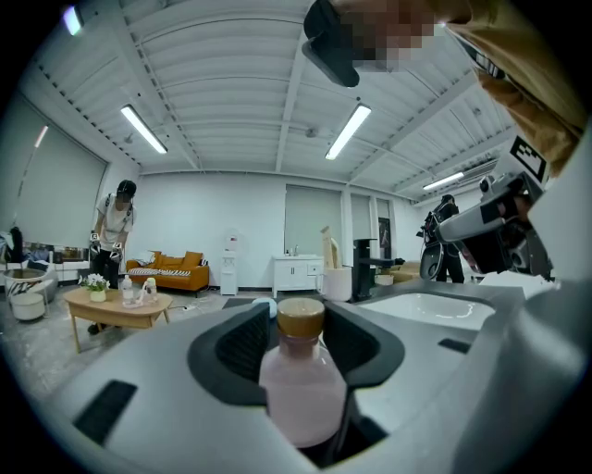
I'd like the distance from the camera to the point at 278,260. I need it in m. Roughly is fine.
=> 2.4 meters
Checking: how far is the point at 278,260 from the point at 415,203 (m)? Roughly is fine.
=> 5.0 meters
Calculate the distance from the point at 185,178 to the point at 231,286. I need it in m. Roughly is fine.
=> 2.7 meters
Guess how far the point at 214,227 is from the lens. I need it in m. Roughly is fine.
=> 2.7 meters
